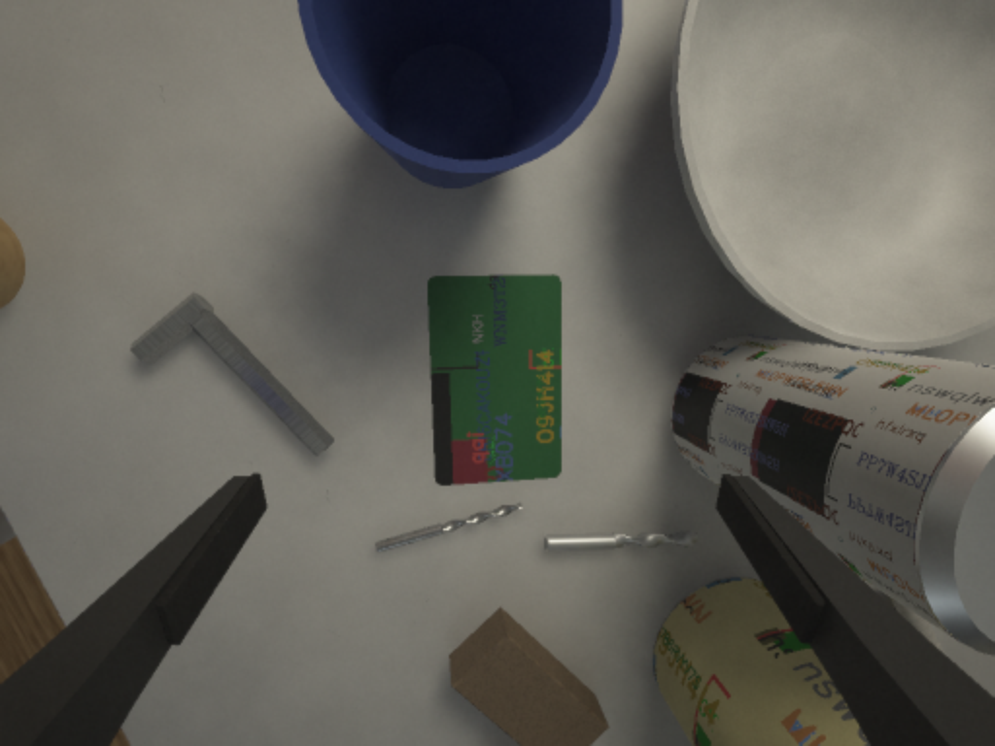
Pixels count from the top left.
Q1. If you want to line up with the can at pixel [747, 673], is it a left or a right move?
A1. right

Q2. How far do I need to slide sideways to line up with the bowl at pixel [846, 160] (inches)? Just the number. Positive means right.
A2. 5.8

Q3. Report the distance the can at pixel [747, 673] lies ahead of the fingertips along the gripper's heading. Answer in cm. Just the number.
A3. 3.2

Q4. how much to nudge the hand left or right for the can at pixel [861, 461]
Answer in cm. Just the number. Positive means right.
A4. 9.1

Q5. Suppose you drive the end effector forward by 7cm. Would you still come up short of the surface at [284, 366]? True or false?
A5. true

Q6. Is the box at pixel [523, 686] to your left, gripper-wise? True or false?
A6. false

